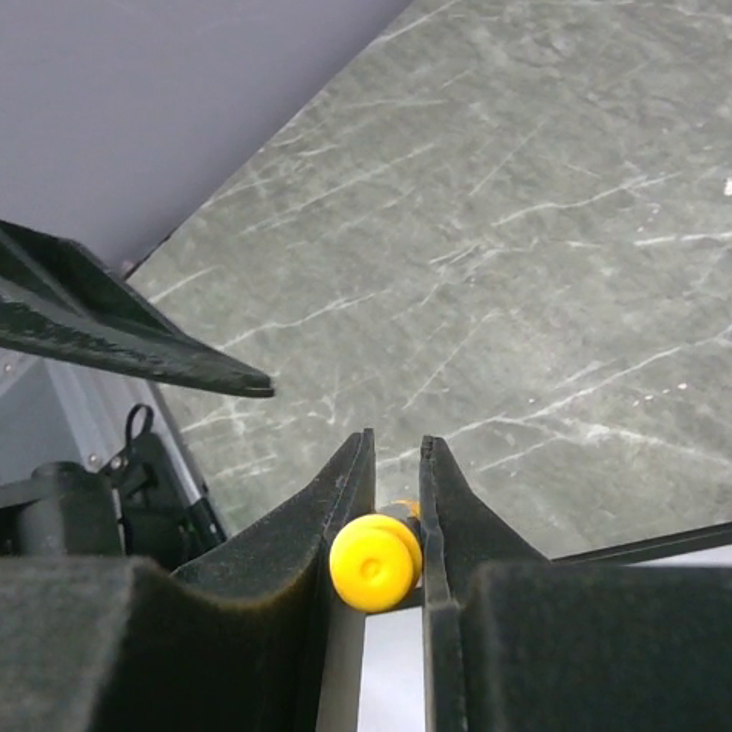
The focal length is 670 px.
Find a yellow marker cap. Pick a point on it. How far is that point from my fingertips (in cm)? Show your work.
Where the fingertips would meet: pixel (397, 449), depth ≈ 14.9 cm
Yellow marker cap: pixel (376, 560), depth ≈ 8.3 cm
Forward = object depth - fingertip depth = 8.3 - 14.9 = -6.6 cm
Right of the fingertips ≈ 0.0 cm
Down from the fingertips ≈ 0.6 cm
Total distance = sqrt(forward^2 + right^2 + down^2) = sqrt((-6.6)^2 + 0.0^2 + 0.6^2) = 6.6 cm
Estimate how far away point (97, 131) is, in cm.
55.0
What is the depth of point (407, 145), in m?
0.54
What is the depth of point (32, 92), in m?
0.50
